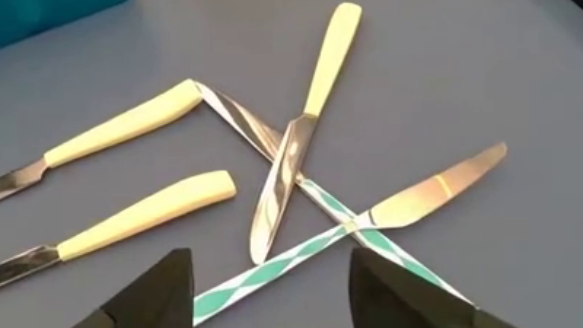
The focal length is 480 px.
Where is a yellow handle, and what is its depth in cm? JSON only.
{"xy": [204, 190], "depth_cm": 28.1}
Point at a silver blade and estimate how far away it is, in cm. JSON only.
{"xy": [40, 257], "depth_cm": 27.6}
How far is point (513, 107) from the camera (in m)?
0.306
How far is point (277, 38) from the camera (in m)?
0.353
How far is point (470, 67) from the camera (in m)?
0.326
